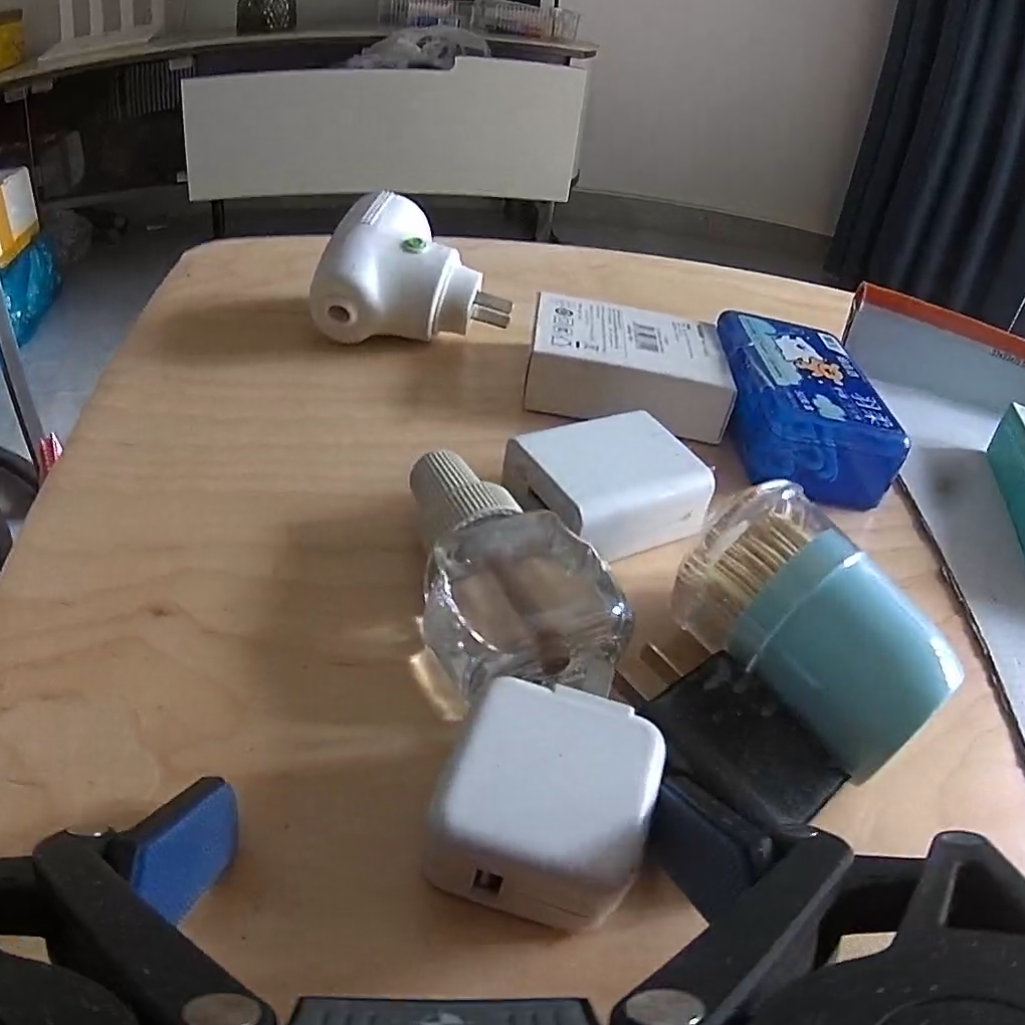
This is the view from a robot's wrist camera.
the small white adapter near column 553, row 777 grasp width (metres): 0.039
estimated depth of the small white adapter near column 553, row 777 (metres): 0.137
